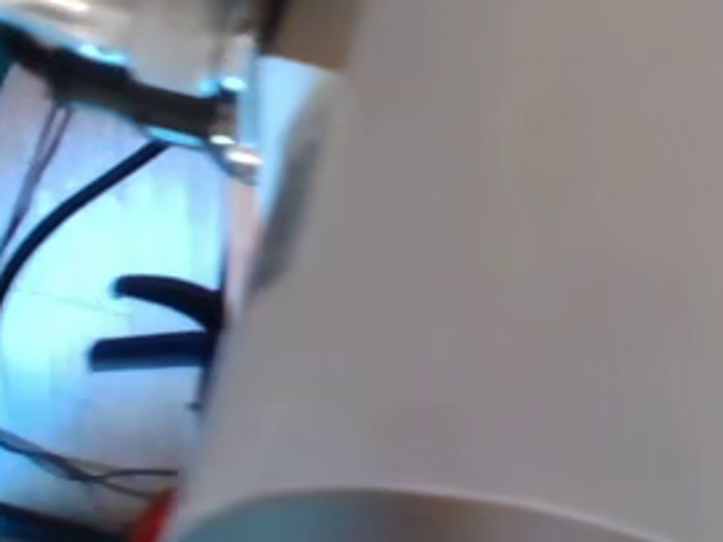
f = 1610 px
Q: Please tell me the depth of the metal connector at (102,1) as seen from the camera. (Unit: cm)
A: The metal connector at (102,1) sits about 24.6 centimeters away.
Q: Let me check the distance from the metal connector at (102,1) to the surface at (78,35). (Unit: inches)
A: ~0.3 inches
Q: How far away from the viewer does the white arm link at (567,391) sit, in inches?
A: Somewhere near 7.2 inches.
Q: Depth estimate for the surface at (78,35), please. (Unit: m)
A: About 0.251 meters from the camera.
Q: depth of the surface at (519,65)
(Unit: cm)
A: Roughly 20.9 centimeters.
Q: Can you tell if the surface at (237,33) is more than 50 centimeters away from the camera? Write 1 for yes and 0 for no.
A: 0
